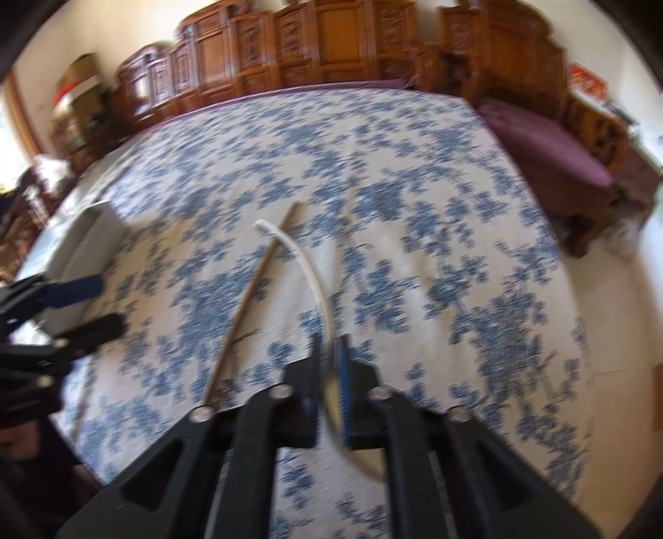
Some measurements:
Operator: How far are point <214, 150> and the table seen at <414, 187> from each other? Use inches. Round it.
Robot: 14 inches
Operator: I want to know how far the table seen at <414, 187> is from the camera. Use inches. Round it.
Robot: 10 inches
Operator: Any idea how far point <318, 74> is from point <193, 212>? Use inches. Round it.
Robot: 44 inches
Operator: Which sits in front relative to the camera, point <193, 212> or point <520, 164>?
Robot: Point <193, 212>
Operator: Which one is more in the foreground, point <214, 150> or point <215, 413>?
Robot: Point <215, 413>
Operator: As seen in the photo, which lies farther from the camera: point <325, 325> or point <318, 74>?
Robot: Point <318, 74>
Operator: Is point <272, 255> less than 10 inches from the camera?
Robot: Yes
